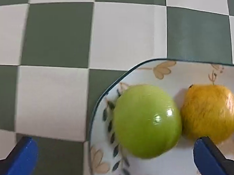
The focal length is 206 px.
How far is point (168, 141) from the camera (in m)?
0.145
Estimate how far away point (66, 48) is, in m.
0.209
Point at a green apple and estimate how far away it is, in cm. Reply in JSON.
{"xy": [147, 120], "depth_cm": 14.4}
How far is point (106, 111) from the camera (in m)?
0.178
